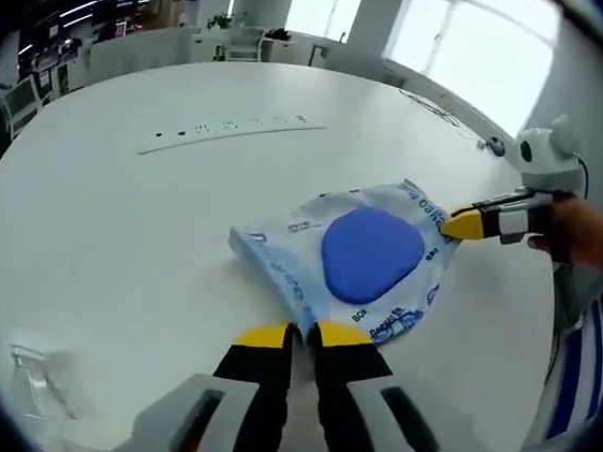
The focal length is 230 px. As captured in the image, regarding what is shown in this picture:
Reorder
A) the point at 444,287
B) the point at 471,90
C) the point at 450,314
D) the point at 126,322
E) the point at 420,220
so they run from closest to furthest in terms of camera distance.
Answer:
the point at 126,322 → the point at 450,314 → the point at 444,287 → the point at 420,220 → the point at 471,90

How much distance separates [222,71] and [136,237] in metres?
0.607

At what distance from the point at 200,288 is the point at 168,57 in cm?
94.3

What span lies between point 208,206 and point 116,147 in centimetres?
18.6

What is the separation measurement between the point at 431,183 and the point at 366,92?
1.790 feet

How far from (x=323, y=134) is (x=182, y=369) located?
0.343m

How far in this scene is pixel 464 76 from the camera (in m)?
1.397

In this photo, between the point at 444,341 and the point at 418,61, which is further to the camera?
the point at 418,61

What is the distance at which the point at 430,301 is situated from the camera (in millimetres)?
164

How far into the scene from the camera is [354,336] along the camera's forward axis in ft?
0.302

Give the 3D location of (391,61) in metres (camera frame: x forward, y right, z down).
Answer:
(1.949, 1.031, -1.892)

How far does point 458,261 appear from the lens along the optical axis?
21.9 centimetres

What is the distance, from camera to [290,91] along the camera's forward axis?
466 millimetres

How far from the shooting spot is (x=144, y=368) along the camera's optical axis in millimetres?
92

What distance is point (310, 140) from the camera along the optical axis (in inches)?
12.22

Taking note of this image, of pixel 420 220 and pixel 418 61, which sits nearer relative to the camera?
pixel 420 220

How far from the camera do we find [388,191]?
0.231 metres

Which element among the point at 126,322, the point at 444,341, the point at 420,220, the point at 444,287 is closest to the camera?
the point at 126,322

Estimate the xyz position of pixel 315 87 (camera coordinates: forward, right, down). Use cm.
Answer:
(55.5, 4.0, -39.2)

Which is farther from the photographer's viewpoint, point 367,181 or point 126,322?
point 367,181

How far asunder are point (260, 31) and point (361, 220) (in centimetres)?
321.4

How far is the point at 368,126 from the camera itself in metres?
0.423

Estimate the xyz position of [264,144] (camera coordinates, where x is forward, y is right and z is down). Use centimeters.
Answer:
(27.5, -4.8, -10.5)
